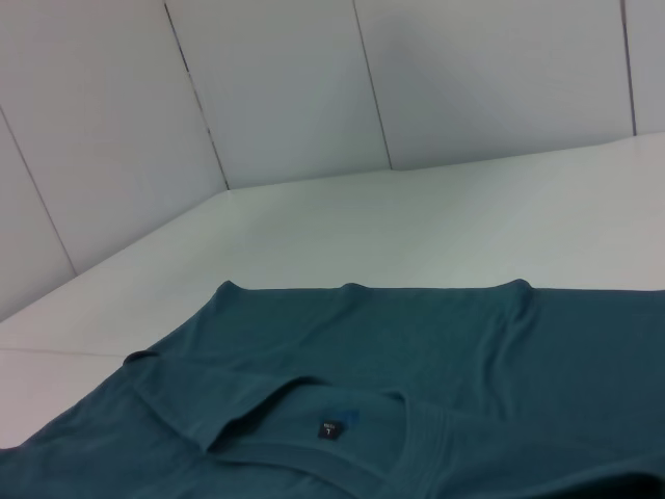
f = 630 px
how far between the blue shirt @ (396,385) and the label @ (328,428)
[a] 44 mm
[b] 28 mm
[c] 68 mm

[c] 68 mm

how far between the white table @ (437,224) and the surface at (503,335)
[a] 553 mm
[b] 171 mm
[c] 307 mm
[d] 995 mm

[c] 307 mm

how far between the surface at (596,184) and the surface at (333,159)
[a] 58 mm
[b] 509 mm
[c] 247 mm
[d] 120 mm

[b] 509 mm

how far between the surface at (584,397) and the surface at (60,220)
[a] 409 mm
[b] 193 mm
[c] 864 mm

[c] 864 mm

